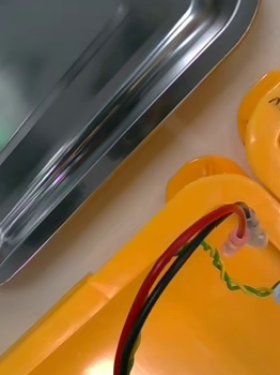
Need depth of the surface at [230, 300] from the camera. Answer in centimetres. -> 28cm.
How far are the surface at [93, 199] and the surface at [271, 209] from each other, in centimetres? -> 12cm.
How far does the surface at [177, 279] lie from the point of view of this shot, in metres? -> 0.28m.
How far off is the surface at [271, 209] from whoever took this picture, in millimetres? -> 195mm.
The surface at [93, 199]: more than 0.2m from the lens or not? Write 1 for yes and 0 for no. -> 1
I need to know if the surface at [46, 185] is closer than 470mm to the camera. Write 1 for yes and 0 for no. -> 1
